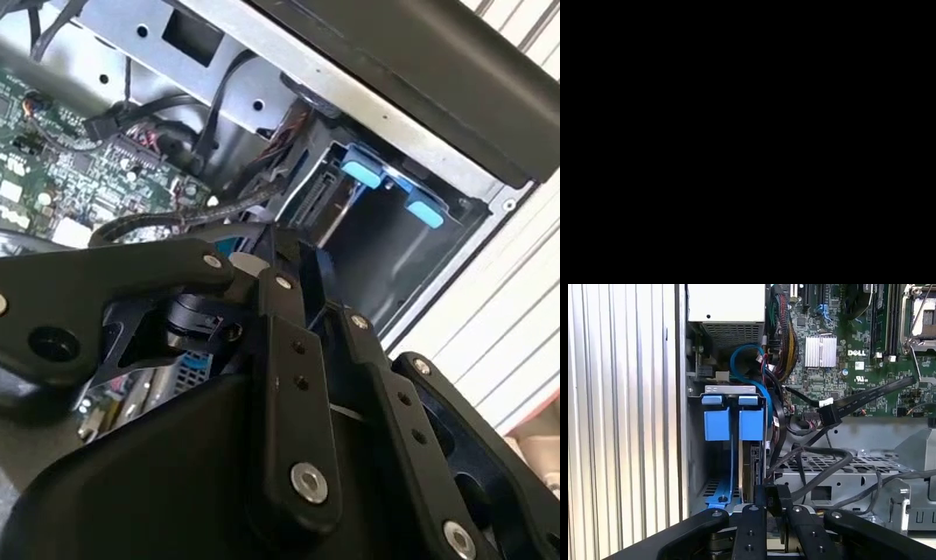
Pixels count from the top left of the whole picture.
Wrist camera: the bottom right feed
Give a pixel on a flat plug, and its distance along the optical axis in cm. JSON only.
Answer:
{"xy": [830, 413], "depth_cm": 15.3}

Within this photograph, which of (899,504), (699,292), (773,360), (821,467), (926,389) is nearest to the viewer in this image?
(699,292)

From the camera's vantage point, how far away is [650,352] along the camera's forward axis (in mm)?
344

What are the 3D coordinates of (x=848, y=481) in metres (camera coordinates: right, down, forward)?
(0.111, 0.066, 0.261)

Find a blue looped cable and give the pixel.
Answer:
[733,361]

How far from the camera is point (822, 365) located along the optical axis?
0.319 meters

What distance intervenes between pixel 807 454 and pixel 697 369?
0.655 feet

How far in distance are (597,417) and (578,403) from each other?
0.119 feet

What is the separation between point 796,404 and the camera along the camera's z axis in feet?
1.087

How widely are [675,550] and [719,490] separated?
17.7 cm

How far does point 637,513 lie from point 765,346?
1.075ft

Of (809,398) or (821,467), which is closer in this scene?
(821,467)

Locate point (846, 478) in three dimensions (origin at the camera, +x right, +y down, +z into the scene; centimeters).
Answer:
(10.9, 6.3, 26.1)

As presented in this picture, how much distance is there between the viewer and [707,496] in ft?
0.810

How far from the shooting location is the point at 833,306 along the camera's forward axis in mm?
318

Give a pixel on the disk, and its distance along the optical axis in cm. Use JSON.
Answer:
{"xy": [753, 463], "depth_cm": 20.6}

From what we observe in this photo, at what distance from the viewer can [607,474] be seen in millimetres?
359

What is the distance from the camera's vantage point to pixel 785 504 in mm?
128

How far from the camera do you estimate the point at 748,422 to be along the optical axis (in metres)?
0.197

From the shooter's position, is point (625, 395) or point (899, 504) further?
point (625, 395)
